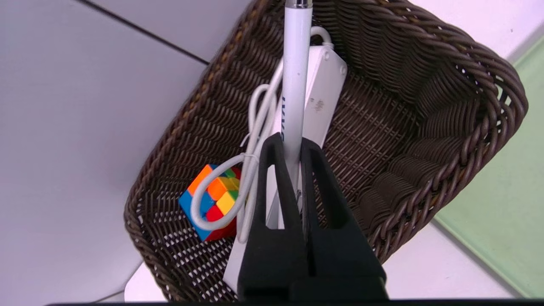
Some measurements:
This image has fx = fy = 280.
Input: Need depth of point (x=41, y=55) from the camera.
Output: 15.5 cm
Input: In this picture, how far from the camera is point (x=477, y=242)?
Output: 22.8 cm
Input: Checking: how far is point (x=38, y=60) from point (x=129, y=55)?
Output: 5.1 cm
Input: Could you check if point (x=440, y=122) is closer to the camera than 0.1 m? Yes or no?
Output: no
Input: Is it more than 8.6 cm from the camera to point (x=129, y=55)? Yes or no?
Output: yes
